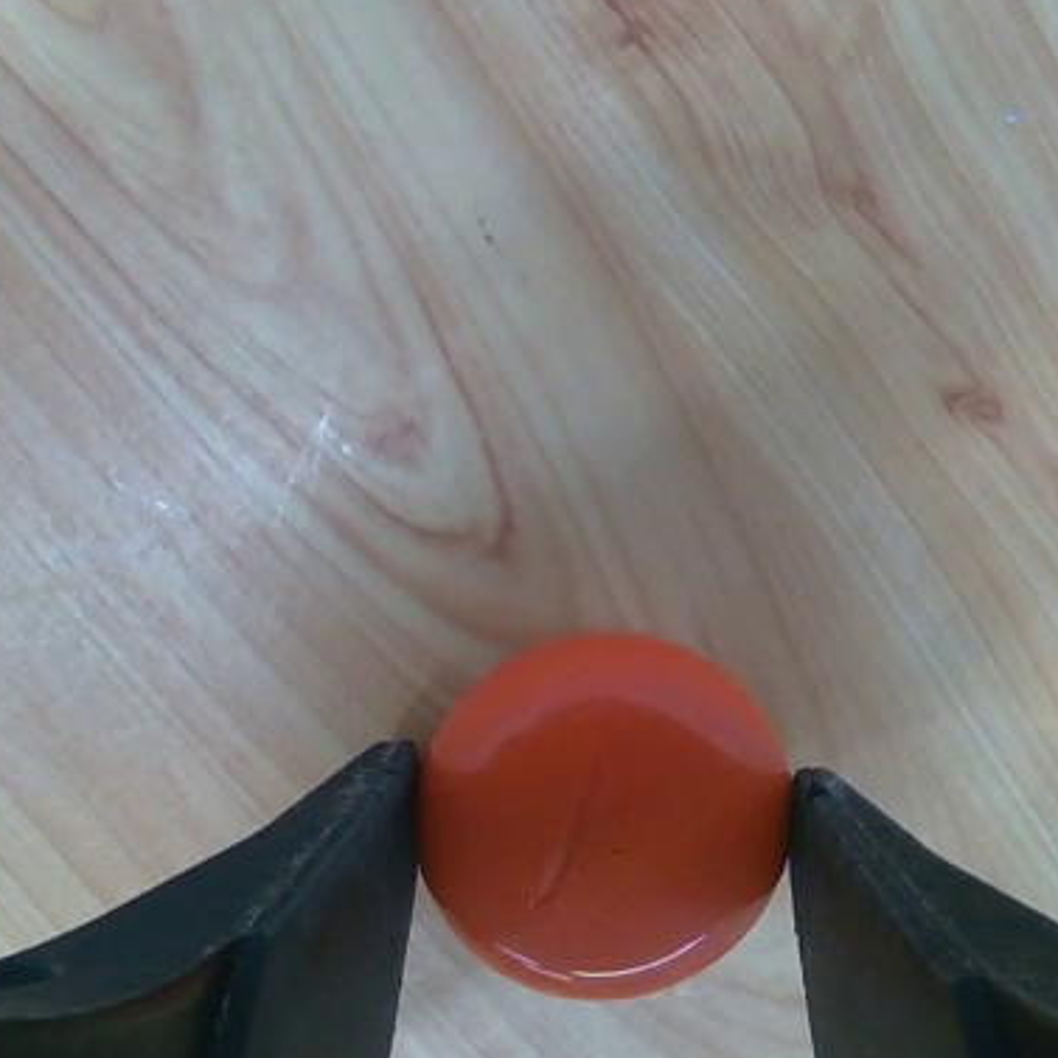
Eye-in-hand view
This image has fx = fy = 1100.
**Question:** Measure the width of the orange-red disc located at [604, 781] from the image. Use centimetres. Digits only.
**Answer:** 4.6

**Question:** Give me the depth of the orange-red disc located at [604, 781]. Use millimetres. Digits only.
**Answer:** 135

